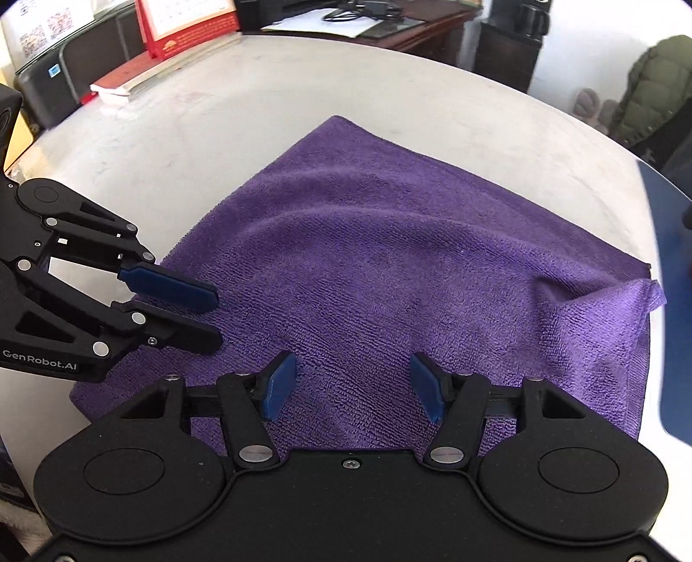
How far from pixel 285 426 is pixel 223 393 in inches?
2.72

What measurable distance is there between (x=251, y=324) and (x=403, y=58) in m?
0.46

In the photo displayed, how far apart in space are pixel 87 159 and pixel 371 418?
1.457 feet

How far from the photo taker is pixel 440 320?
0.584 feet

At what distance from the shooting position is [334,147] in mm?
261

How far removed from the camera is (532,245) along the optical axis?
0.20 metres

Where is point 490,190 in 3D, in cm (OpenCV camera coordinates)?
(11.1, -7.6, 23.3)

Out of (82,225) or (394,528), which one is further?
(82,225)

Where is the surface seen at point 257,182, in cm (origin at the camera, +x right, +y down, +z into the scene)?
(-7.2, -8.1, 23.7)

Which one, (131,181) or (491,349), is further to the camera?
(131,181)

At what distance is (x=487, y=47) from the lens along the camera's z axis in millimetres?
1106

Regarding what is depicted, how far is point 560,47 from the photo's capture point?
1.04m

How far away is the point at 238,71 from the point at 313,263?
1.274ft

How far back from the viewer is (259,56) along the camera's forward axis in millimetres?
418

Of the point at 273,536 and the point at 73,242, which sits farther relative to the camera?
the point at 73,242

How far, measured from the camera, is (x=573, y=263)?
191 mm

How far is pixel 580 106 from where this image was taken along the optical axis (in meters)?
1.19

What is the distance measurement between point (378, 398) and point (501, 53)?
162.4cm

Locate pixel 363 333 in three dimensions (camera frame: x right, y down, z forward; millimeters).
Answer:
(7, 26, 176)

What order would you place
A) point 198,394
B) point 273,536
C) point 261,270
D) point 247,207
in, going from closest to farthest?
1. point 273,536
2. point 198,394
3. point 261,270
4. point 247,207

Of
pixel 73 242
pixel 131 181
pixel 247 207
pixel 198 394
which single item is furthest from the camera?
pixel 131 181

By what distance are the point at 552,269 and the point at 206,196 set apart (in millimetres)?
269

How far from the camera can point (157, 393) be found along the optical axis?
76mm
